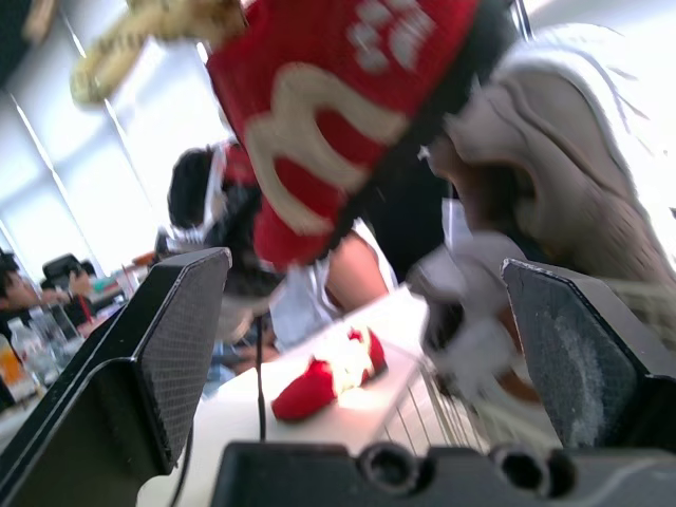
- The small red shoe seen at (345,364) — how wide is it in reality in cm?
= 5.7
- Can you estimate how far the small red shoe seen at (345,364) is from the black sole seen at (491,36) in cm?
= 44.8
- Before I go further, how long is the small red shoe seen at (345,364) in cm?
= 15.7
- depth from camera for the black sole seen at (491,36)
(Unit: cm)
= 11.2
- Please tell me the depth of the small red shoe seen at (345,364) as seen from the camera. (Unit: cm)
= 51.1
